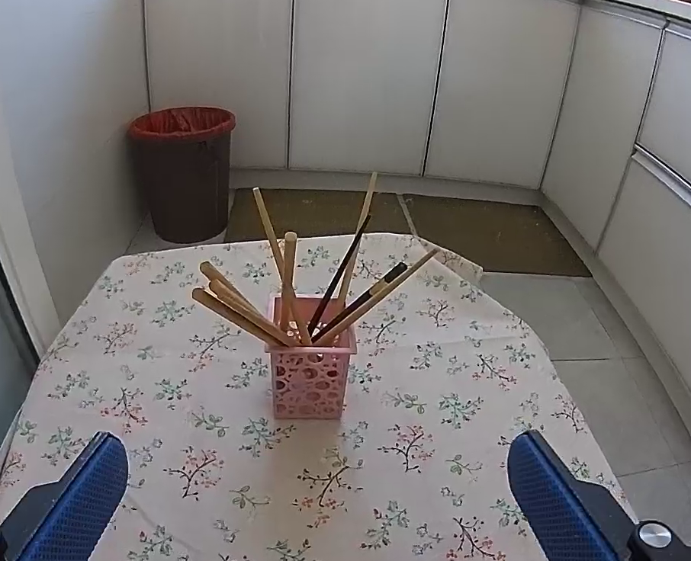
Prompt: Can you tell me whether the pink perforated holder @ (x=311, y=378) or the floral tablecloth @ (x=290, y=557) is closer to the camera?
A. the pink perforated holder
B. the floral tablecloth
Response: B.

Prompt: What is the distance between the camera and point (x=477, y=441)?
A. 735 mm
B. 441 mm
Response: B.

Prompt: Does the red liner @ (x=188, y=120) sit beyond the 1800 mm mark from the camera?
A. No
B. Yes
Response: A.

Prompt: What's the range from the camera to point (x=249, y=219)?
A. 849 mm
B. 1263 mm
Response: B.

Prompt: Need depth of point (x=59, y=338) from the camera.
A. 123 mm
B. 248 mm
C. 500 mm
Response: C.

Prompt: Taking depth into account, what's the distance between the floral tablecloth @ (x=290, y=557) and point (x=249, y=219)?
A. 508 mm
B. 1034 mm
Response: B.

